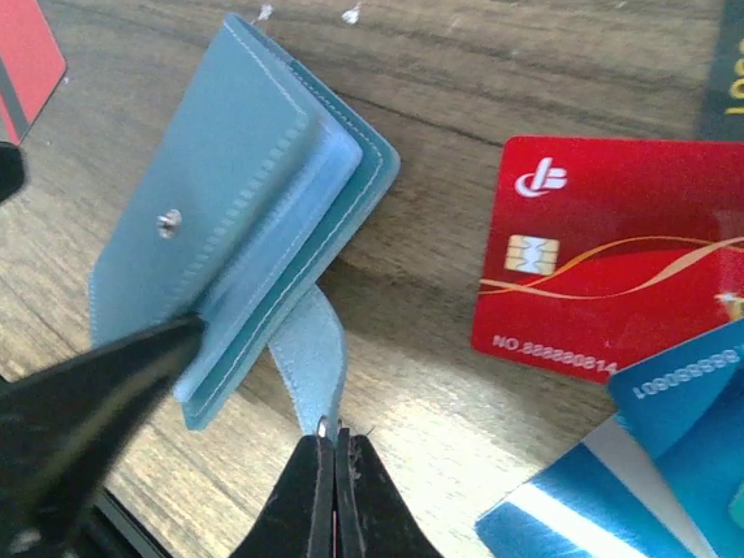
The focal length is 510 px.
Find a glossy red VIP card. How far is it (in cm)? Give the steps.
Location: (615, 256)
Edge pixels: (605, 380), (614, 140)
Size in pixels = sqrt((614 - 605)^2 + (380 - 140)^2) = 240 px
Actual size: about 5.3 cm
Distance from the camera = focal length * actual size / size in pixels = 510 * 5.3 / 240 = 11.3 cm
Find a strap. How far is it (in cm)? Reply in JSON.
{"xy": [308, 350], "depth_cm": 12.9}
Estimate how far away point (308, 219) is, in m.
0.12
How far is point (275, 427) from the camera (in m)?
0.16
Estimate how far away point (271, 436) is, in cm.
16.5
